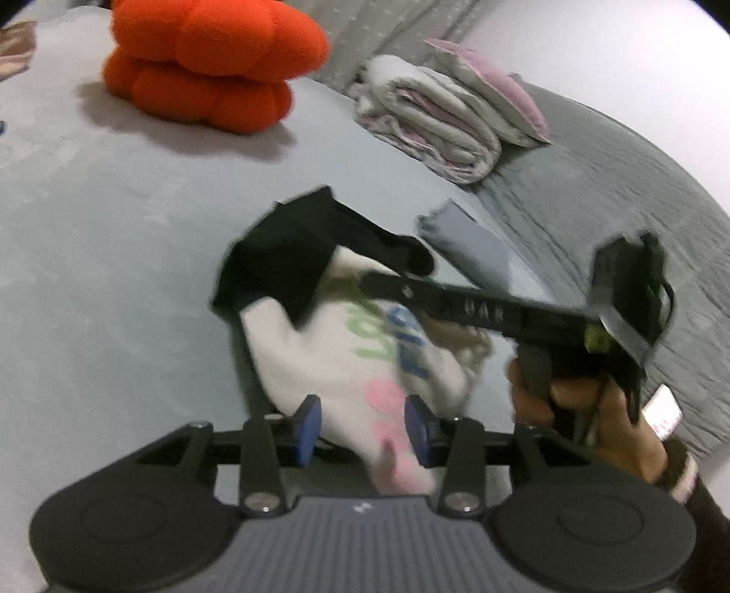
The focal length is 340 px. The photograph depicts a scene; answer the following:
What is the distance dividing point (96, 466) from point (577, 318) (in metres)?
0.260

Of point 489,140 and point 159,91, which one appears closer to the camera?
point 159,91

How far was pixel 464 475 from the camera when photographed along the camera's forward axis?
0.068 m

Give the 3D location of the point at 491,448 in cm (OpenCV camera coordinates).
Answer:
(3.7, 3.7, 9.0)

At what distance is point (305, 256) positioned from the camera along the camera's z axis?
0.197m

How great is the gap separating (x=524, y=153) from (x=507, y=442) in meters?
1.340

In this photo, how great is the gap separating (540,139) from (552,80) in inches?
21.27

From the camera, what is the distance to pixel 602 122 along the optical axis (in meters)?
0.864

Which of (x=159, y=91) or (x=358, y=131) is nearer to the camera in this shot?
(x=159, y=91)

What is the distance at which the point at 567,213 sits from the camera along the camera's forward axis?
2.950 ft

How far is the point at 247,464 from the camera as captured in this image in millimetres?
72

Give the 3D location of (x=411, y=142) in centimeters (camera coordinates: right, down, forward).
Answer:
(15.4, -58.7, 99.1)

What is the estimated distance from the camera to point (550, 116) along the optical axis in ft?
3.420

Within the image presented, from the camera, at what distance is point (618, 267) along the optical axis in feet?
0.457

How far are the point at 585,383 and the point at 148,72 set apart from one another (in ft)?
1.925

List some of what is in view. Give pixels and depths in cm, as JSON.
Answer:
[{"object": "grey bed", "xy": [114, 283], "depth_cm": 19.5}]

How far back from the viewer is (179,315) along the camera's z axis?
217 mm

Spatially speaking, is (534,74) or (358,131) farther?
(534,74)
